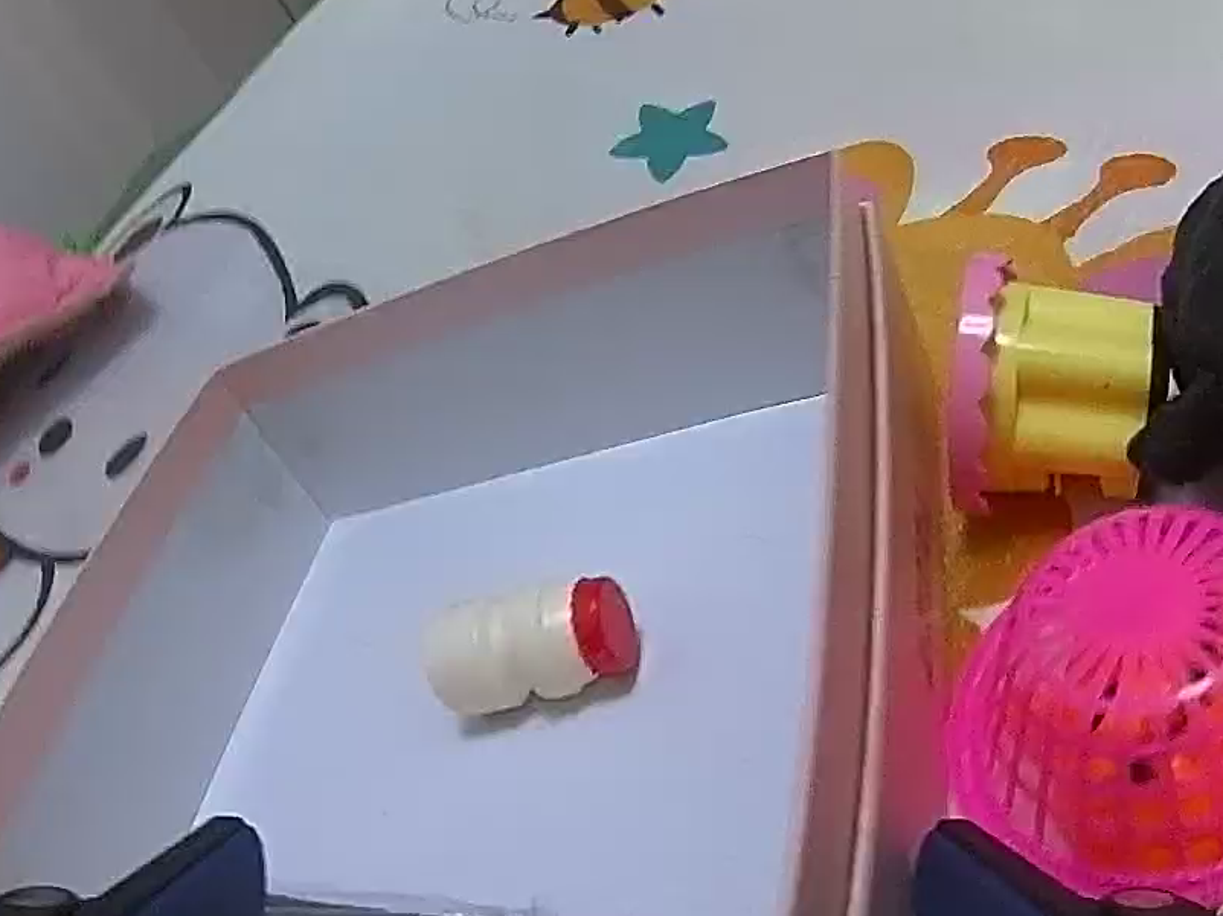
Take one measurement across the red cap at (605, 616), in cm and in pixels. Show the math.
Physical span ≈ 2.1 cm
Edges: (605, 578), (605, 675)
Apparent span = 675 − 578 = 97 px
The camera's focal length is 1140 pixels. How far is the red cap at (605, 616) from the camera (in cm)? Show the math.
Depth = focal length × physical span ÷ apparent span = 1140 × 2.1 ÷ 97 = 24.7 cm
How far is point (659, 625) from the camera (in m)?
0.26
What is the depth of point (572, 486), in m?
0.31
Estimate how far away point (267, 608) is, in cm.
32.3
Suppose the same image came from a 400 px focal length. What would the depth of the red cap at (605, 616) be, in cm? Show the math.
Depth = focal length × physical span ÷ apparent span = 400 × 2.1 ÷ 97 = 8.7 cm
